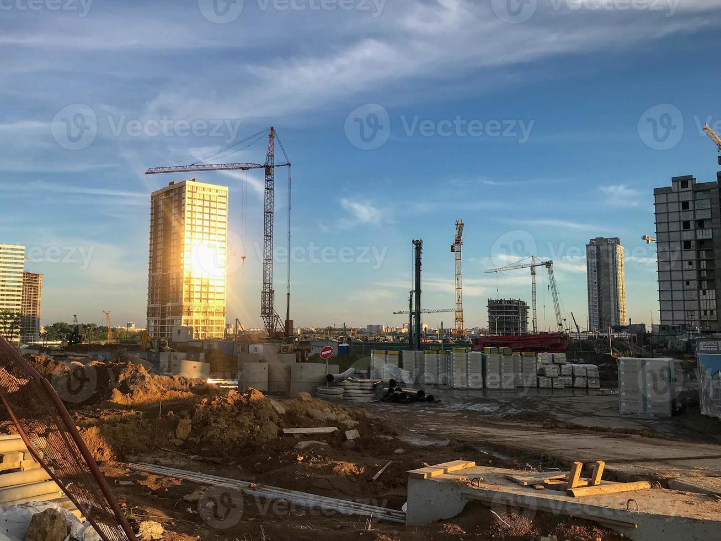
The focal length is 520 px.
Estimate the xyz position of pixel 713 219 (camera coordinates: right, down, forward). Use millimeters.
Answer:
(45133, -6523, 66188)

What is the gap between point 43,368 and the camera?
63.2 ft

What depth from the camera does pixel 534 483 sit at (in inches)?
284

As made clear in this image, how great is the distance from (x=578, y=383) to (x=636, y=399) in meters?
9.16

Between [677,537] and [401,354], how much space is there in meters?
32.9

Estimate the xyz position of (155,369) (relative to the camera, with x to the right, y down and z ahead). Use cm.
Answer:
(-1181, 571, 2988)

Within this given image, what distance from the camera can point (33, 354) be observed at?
22.1m

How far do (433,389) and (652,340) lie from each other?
31.9 m

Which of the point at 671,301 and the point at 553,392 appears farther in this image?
the point at 671,301

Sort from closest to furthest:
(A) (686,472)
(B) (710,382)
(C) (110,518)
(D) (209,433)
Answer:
1. (C) (110,518)
2. (A) (686,472)
3. (D) (209,433)
4. (B) (710,382)

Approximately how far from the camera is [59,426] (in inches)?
191

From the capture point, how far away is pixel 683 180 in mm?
69812

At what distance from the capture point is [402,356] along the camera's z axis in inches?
1226

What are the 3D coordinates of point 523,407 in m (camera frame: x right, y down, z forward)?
(6.91, 5.80, 21.98)

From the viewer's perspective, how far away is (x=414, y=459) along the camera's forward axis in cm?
1158

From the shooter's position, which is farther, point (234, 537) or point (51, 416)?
point (234, 537)

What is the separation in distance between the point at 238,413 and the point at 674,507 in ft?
33.2

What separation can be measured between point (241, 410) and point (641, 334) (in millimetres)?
46320

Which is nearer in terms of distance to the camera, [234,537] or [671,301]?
[234,537]

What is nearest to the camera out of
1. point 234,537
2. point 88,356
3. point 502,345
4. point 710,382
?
point 234,537

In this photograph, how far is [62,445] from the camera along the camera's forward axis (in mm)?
5254

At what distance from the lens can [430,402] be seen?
23297mm

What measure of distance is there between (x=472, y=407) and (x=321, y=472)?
13.5 meters
